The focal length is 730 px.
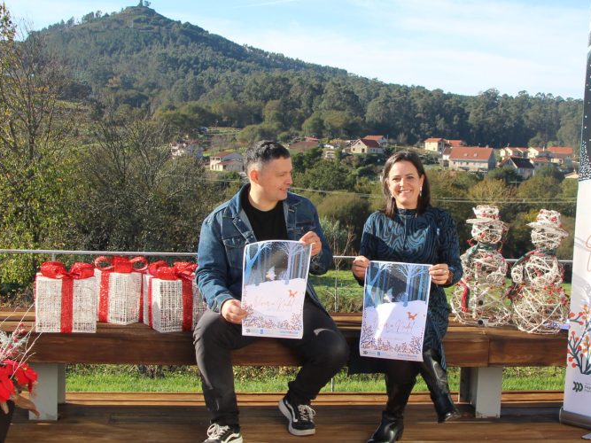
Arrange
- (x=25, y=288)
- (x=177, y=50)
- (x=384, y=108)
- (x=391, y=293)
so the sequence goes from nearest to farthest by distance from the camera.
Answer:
(x=391, y=293)
(x=25, y=288)
(x=384, y=108)
(x=177, y=50)

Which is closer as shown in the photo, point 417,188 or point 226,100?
point 417,188

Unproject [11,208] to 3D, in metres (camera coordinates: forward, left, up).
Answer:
(18.80, 7.00, 0.32)

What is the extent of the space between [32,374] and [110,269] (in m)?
0.60

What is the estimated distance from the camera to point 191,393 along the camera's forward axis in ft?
11.8

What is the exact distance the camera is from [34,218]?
19.1 meters

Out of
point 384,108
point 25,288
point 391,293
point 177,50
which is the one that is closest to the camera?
point 391,293

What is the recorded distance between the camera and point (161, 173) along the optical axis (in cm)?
2350

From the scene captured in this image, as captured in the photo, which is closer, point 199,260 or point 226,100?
point 199,260

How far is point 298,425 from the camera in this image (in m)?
2.89

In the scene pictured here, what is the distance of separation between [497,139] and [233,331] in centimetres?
3821

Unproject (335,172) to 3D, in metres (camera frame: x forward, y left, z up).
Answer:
(33.36, -1.85, 2.26)

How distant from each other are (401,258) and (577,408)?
3.19 ft

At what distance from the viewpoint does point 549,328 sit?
3.08m

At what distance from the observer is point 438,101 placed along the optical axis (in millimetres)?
43869

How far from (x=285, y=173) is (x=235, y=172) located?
29.7 m

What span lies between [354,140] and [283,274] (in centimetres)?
3869

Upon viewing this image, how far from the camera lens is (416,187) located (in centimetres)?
300

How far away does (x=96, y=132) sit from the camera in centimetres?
2404

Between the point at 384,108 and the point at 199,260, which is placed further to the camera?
the point at 384,108

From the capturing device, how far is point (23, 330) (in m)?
2.80

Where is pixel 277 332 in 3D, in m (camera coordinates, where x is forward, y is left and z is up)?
(2.76, 0.06, -0.42)

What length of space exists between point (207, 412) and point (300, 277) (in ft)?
2.71
